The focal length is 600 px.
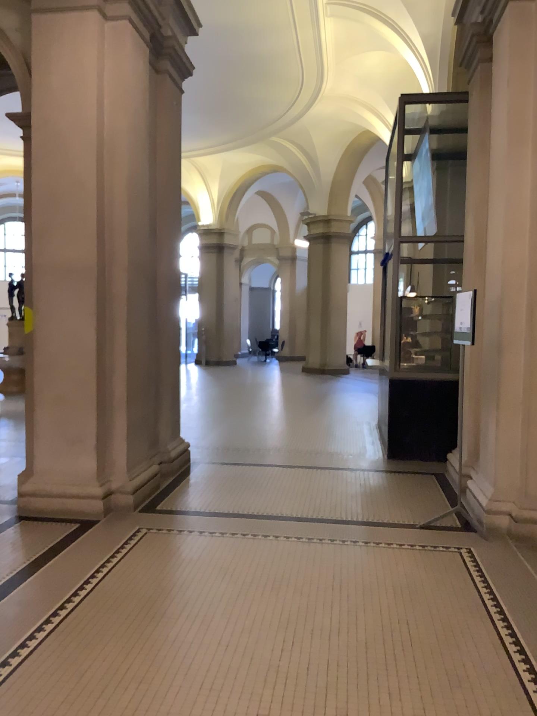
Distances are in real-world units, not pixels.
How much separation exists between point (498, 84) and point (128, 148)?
9.57ft

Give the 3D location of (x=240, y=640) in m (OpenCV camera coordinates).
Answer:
(-0.13, 1.41, 2.93)

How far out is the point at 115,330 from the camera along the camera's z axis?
491cm

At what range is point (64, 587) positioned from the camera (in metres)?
3.46

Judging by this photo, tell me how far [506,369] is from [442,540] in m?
1.33

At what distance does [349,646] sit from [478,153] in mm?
3785

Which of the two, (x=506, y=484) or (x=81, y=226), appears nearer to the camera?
(x=506, y=484)

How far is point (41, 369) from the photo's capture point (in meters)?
4.76

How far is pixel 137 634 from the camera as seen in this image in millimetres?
2961

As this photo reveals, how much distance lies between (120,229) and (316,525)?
9.21 ft

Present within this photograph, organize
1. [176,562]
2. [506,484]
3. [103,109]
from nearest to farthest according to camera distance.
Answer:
1. [176,562]
2. [506,484]
3. [103,109]

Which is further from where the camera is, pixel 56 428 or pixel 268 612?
pixel 56 428

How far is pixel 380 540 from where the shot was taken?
429 cm

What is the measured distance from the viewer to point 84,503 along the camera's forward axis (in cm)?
472

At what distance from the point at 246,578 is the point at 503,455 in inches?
84.8

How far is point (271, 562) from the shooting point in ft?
12.7

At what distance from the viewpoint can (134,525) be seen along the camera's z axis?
4.51 m

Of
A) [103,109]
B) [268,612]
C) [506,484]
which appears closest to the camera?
[268,612]

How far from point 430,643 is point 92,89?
4476mm

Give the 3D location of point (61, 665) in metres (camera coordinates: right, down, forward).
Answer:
(-0.92, 1.40, 2.67)

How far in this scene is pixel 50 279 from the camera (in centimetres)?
474

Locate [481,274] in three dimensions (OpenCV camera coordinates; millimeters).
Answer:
(1689, -601, 4750)
